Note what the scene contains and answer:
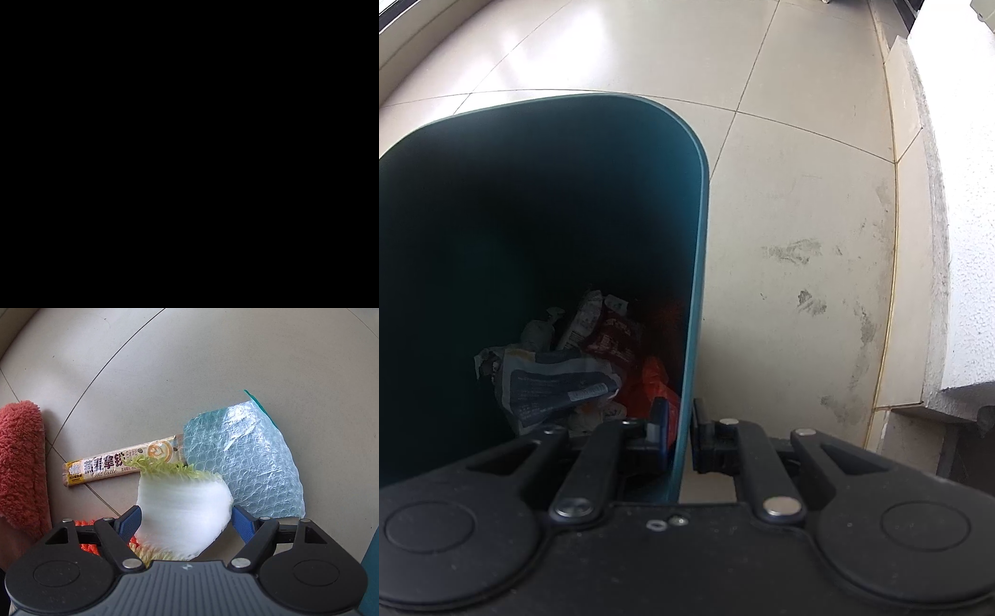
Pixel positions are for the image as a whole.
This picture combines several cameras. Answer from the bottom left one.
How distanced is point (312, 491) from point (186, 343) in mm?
224

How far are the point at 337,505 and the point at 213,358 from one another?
22.5 cm

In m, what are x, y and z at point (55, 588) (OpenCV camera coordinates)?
(-0.043, 0.040, 0.037)

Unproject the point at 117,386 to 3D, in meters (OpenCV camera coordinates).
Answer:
(-0.085, -0.089, 0.194)

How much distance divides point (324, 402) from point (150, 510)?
231 millimetres

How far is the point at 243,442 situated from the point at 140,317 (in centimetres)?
23.1

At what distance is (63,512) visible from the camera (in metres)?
0.19

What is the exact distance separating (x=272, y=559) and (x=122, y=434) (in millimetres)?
180

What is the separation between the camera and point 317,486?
0.17m

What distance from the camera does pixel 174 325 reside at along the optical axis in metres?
0.20

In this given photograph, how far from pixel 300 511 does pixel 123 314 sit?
353 mm

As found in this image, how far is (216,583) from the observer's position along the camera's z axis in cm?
5.0

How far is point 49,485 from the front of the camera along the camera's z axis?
196mm

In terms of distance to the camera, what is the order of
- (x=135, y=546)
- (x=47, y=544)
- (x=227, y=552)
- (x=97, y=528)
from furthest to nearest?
1. (x=227, y=552)
2. (x=135, y=546)
3. (x=97, y=528)
4. (x=47, y=544)

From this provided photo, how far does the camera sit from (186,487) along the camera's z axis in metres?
0.16

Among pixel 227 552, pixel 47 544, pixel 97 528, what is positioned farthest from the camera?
pixel 227 552

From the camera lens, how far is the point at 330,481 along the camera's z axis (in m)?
0.17

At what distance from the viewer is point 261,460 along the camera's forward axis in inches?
6.32

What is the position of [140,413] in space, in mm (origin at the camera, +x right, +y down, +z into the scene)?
(-53, -52, 189)

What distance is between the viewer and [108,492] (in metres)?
0.19

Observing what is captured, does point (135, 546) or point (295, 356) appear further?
point (295, 356)

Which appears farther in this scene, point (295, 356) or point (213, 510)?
point (295, 356)
